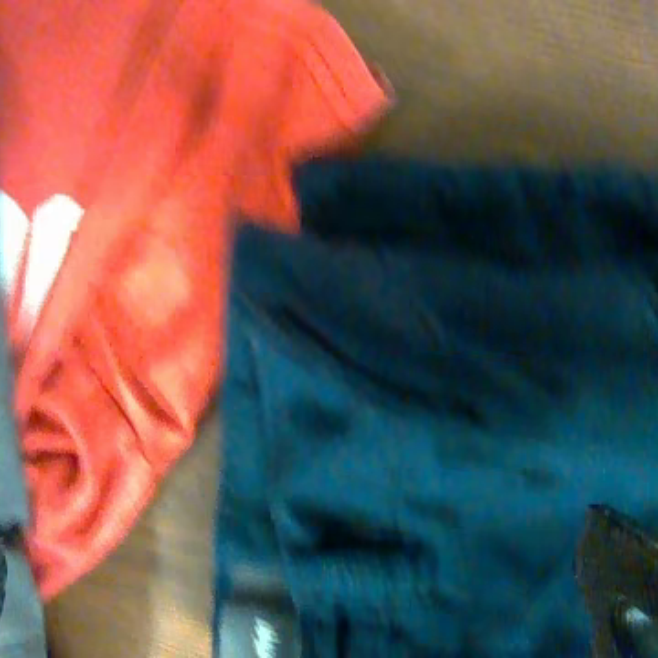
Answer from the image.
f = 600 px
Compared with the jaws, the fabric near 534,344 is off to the right.
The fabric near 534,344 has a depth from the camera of 19.1 centimeters.
